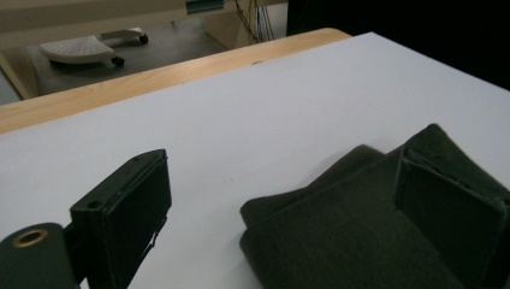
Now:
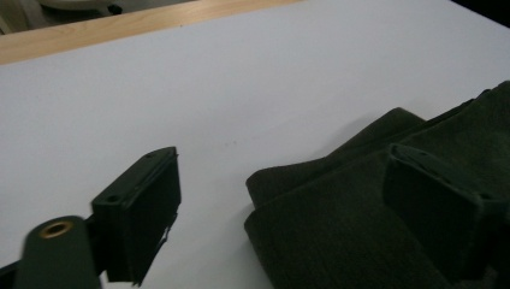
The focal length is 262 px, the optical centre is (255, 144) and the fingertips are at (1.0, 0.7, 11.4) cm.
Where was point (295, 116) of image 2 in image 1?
[280, 155]
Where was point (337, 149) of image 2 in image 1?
[315, 181]
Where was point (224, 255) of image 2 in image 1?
[222, 274]
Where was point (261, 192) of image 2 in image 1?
[251, 217]
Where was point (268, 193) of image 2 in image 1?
[257, 219]
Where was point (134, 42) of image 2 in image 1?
[144, 99]
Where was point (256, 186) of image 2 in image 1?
[248, 212]
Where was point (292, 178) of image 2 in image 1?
[277, 206]
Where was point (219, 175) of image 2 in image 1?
[218, 207]
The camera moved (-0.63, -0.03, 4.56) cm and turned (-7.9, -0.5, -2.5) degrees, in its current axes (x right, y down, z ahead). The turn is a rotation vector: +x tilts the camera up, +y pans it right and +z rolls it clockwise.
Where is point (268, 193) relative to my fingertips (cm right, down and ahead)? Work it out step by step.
Match in image 1: (257, 219)
Lens distortion: small
Without the rotation = (257, 219) rotated by (7.9, 0.5, 2.5) degrees = (257, 181)
Parallax in y = 181 − 193 = -12 px
Pixels from centre = 181 − 144 = 37 px
Depth = (focal length × move down − pixels from centre × move ahead) / parallax = (262 × (-0.03) − 37 × 4.56) / (-12) = (-7.86 − 168.72) / (-12) = -176.58 / (-12) = 14.7 cm
Right of the camera = (x − centre x) × depth / focal length = (268 − 255) × 14.7 / 262 = 0.7 cm
Down from the camera = (y − centre y) × depth / focal length = (193 − 144) × 14.7 / 262 = 2.7 cm
From the fingertips = (right, down, depth) − fingertips = (0.7, 2.7, 14.7) − (1.0, 0.7, 11.4) = (-0.3, 2.0, 3.3) cm
Between the fingers? no
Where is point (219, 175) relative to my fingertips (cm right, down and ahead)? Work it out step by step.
Match in image 1: (218, 207)
Lens distortion: small
Without the rotation = (218, 207) rotated by (7.9, 0.5, 2.5) degrees = (219, 168)
Parallax in y = 168 − 175 = -7 px, too small to triangulate
Depth ≈ 17.8 cm
Right of the camera = (x − centre x) × depth / focal length = (219 − 255) × 17.8 / 262 = -2.4 cm
Down from the camera = (y − centre y) × depth / focal length = (175 − 144) × 17.8 / 262 = 2.1 cm
From the fingertips = (right, down, depth) − fingertips = (-2.4, 2.1, 17.8) − (1.0, 0.7, 11.4) = (-3.4, 1.4, 6.4) cm
Between the fingers? no
